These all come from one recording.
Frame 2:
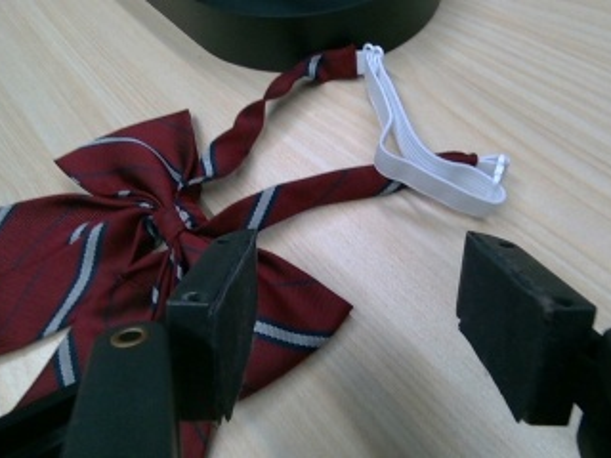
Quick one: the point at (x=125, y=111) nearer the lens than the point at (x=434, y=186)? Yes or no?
No
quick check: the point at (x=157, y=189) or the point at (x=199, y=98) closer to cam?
The point at (x=157, y=189) is the nearer one.
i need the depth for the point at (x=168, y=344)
6.5 cm.
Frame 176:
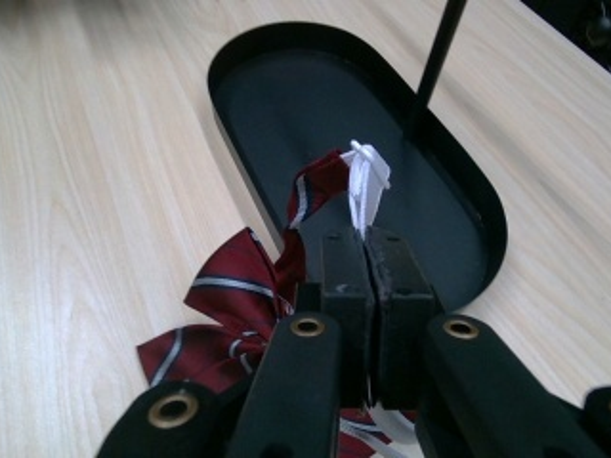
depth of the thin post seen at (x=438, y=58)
27.4 cm or so.
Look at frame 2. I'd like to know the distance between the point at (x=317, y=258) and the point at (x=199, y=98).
10.6 cm
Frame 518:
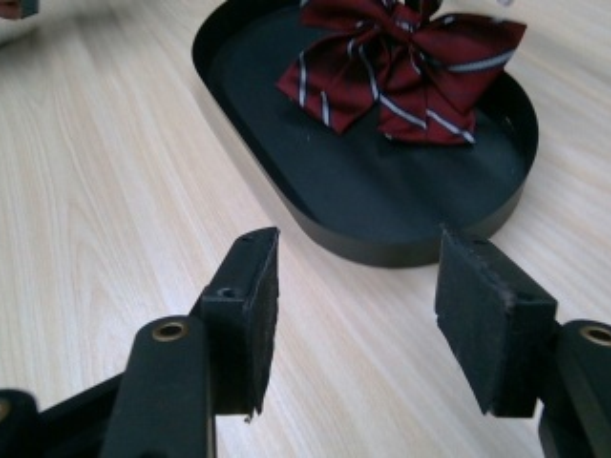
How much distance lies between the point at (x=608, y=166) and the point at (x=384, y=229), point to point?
Somewhere around 13.5 cm.
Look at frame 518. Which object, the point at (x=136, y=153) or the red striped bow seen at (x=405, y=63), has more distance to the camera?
The point at (x=136, y=153) is the more distant one.
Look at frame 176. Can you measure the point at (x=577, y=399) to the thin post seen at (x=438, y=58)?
Looks like 23.4 cm.
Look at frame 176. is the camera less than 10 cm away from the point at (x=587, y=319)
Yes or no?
No
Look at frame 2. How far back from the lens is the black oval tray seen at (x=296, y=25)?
18.1 cm, roughly.
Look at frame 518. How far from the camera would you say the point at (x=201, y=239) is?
It's about 26.7 cm away.
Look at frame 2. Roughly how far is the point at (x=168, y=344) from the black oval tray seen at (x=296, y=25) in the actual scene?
15.9 cm or so.
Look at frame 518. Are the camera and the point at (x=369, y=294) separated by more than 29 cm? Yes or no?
No
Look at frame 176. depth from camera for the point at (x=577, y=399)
The depth is 24.7 cm.
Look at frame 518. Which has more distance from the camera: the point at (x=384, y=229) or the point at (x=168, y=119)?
Looks like the point at (x=168, y=119).
